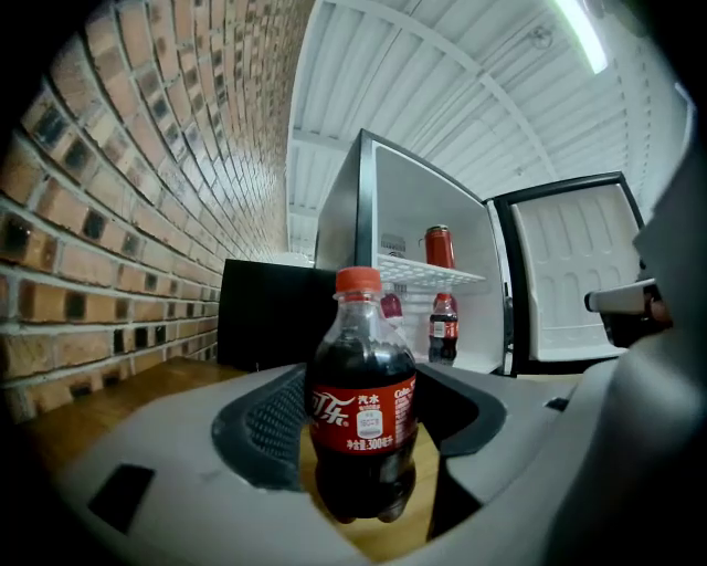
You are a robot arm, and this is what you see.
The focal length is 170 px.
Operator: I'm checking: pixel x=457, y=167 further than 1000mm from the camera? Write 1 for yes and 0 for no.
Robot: 1
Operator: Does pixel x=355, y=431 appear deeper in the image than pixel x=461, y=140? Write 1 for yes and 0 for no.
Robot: 0
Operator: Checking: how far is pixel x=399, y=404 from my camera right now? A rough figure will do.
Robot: 80mm
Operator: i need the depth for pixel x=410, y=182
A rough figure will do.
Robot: 320mm
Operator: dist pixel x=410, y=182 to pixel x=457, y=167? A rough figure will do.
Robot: 2315mm
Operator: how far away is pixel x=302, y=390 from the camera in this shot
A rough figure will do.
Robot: 92mm
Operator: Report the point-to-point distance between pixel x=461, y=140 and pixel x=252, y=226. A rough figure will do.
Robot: 2270mm
